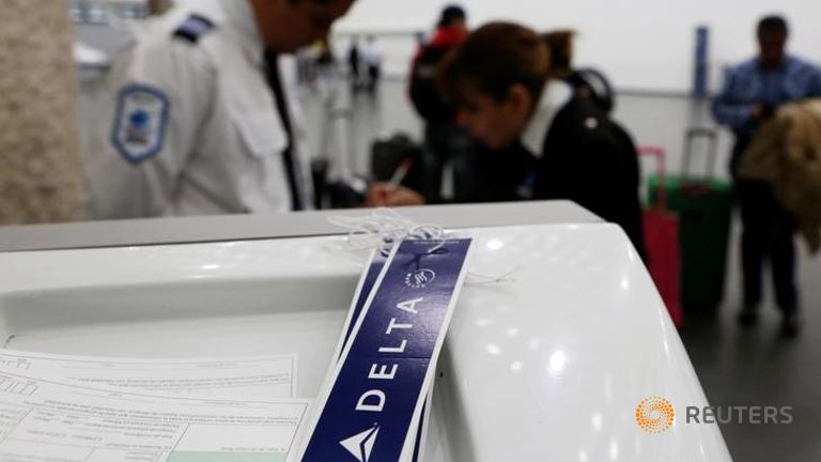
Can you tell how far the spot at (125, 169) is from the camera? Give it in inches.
107.0 inches

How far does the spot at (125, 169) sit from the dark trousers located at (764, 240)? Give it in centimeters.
348.5 centimeters

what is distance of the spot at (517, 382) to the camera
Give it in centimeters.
176.4 centimeters

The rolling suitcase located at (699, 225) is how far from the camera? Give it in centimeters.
489.7 centimeters

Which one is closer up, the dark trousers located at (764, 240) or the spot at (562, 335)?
The spot at (562, 335)

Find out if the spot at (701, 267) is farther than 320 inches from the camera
No

